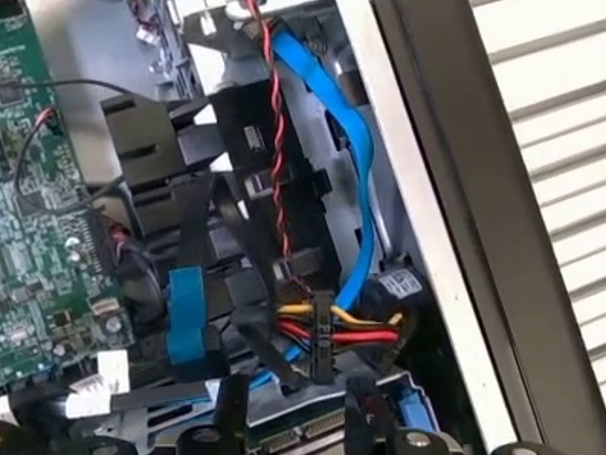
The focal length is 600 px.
(1) Is the disk near column 298, row 442 nearer than 8.1 cm to the camera or not?
Solution: No
(2) Does the point at column 368, row 77 lie farther from the camera than the point at column 270, row 258?
Solution: No
(3) Distance of the disk near column 298, row 442 relative to the point at column 368, row 77? Use centimetres.
Solution: 11.8
(4) If I'm looking through this camera, how far away is the point at column 458, row 377? Use centimetres.
Solution: 19.4
(5) What distance is the point at column 527, row 110 from the camera at? Use centimetres.
Solution: 40.2
